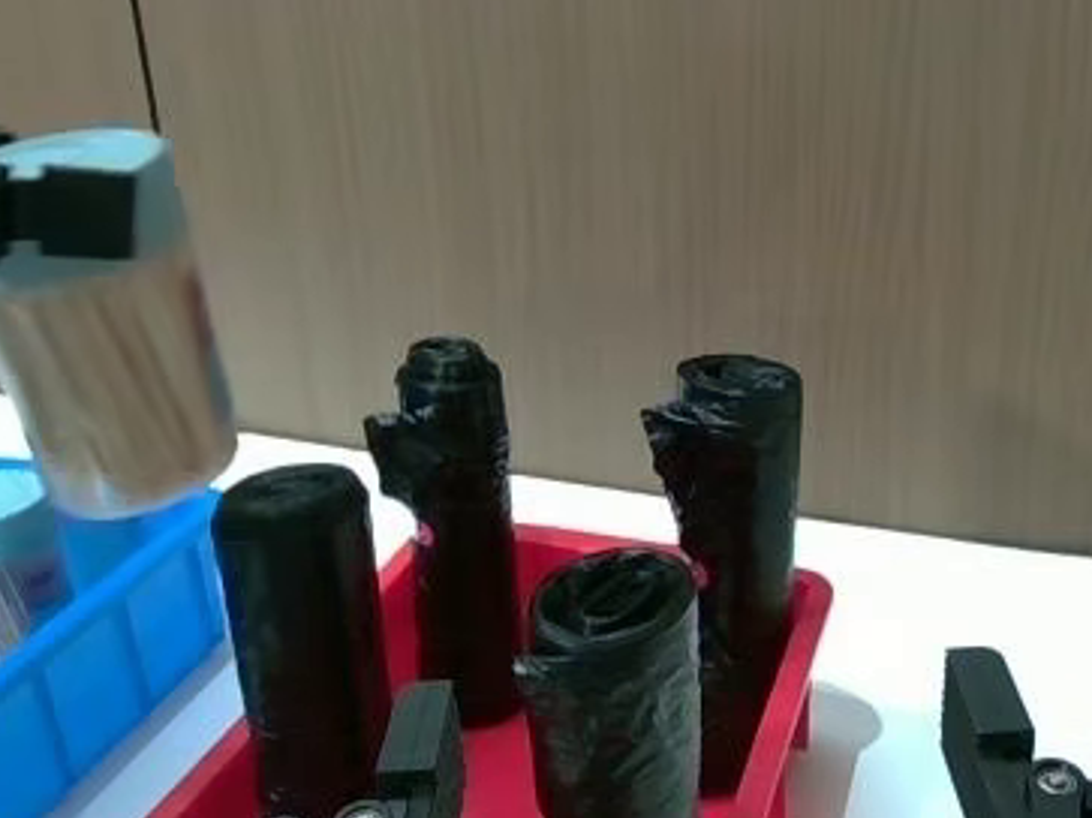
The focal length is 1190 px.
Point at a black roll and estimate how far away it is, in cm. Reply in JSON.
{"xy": [609, 675], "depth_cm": 28.0}
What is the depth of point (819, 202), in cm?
59.0
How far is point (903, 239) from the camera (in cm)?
58.4
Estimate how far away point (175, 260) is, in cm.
26.9
